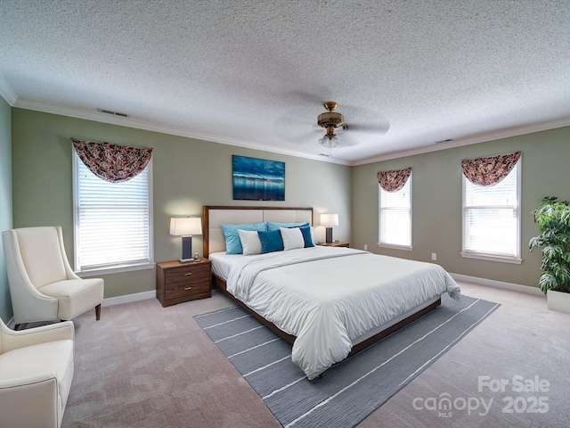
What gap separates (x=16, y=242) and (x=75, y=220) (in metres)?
0.81

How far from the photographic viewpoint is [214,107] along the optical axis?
3.11 m

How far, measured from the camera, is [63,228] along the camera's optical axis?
3.19 metres

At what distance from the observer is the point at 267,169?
4926 millimetres

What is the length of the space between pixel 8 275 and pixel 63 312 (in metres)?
0.61

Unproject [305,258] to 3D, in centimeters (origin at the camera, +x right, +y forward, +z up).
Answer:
(29, 348, -61)

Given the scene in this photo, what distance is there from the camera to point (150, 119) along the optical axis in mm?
3533

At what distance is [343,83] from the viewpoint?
2.48 m

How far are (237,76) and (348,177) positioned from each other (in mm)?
4663

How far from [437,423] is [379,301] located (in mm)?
937

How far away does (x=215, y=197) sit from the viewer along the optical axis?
4348 mm

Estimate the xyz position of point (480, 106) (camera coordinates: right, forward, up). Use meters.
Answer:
(2.39, 3.06, 1.31)

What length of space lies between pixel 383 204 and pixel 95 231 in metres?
5.49

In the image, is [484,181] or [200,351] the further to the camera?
[484,181]

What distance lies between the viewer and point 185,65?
2209 mm

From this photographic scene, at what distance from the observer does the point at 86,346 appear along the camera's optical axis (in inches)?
96.0

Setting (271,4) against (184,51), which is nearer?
(271,4)

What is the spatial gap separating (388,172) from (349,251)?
2.58 metres

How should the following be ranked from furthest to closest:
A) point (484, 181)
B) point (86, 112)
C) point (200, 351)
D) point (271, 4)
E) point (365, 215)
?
point (365, 215), point (484, 181), point (86, 112), point (200, 351), point (271, 4)

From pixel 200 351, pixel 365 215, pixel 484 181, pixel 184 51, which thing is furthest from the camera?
pixel 365 215

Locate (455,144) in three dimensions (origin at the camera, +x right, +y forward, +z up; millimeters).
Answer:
(3137, 4605, 1269)

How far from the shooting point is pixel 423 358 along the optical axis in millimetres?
2254

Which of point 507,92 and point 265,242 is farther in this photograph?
point 265,242
